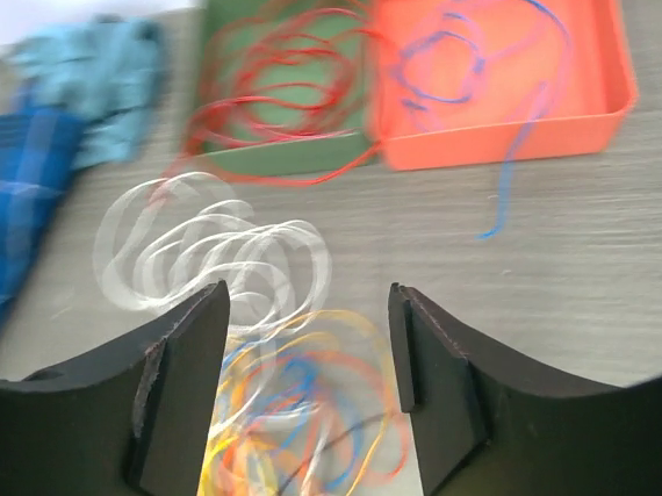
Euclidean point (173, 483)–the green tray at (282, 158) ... 0.344 meters
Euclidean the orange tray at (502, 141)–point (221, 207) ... 0.268 meters
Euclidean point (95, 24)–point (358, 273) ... 0.419 meters
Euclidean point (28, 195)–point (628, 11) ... 0.598 meters
